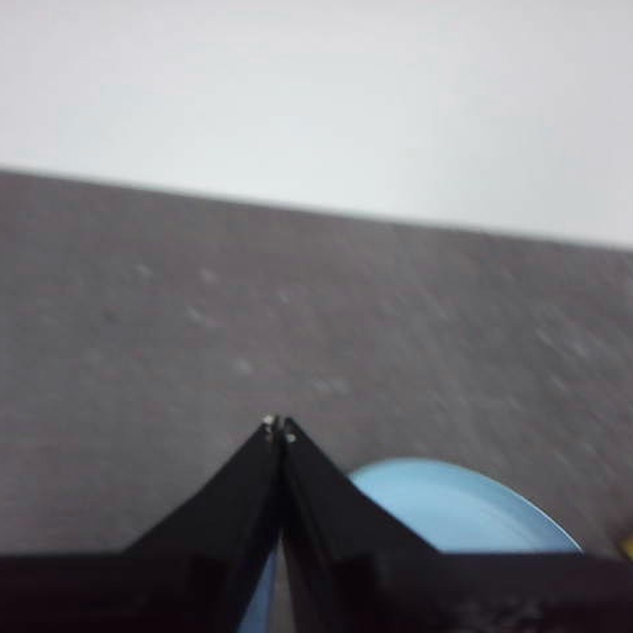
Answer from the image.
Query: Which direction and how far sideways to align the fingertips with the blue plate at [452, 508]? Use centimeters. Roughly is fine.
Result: 12 cm right or so.
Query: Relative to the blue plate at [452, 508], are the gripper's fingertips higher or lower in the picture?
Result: In the picture, the gripper's fingertips appear higher than the blue plate at [452, 508].
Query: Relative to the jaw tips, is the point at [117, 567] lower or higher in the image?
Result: The point at [117, 567] is lower in the image.
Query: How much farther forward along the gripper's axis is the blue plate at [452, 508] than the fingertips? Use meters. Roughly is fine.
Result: 0.24 m.
